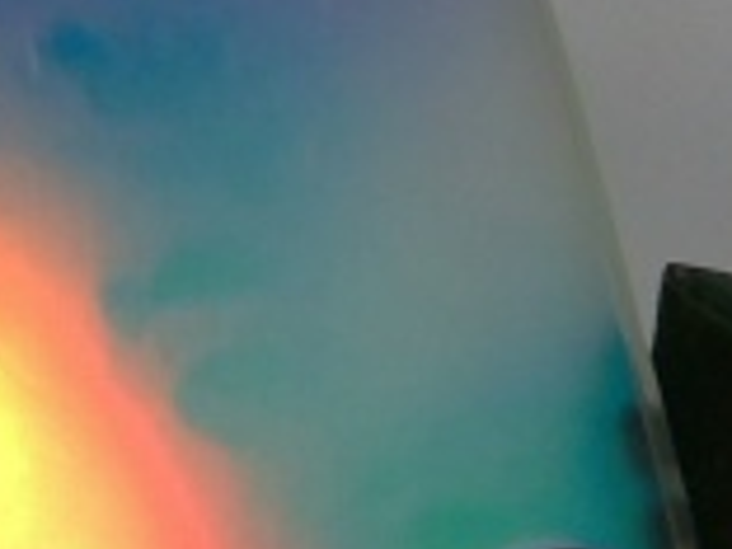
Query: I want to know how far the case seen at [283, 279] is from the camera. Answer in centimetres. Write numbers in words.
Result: Nine centimetres.
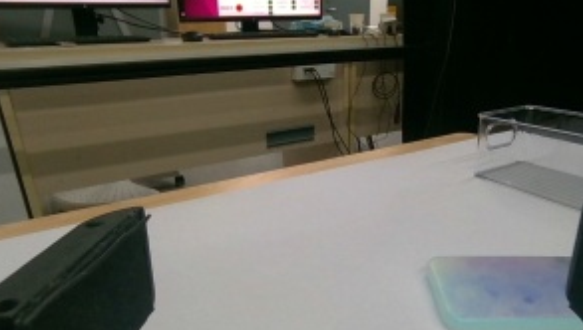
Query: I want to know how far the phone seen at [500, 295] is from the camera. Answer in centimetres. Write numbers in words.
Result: Twenty-six centimetres.
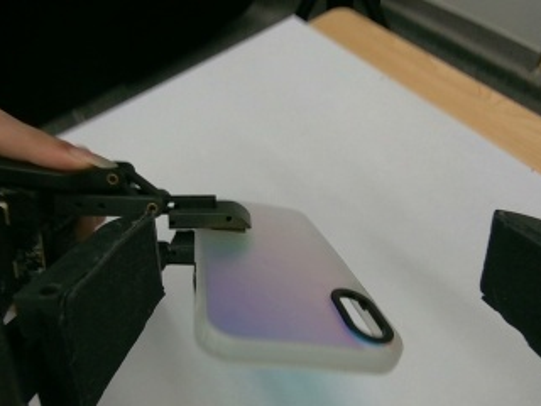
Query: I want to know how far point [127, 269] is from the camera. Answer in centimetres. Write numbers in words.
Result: Eight centimetres.
